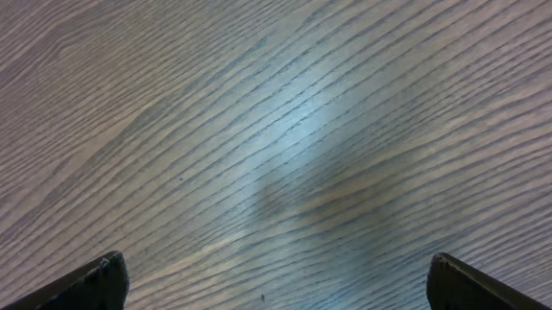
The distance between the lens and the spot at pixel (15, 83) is 265 millimetres.
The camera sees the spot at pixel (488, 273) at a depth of 215 millimetres.
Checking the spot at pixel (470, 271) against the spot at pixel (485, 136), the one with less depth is the spot at pixel (470, 271).
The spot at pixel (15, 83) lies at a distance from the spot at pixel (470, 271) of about 344 millimetres.
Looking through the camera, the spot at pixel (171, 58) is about 244 millimetres away.
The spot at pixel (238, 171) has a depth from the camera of 239 millimetres.
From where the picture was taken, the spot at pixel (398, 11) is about 219 millimetres away.
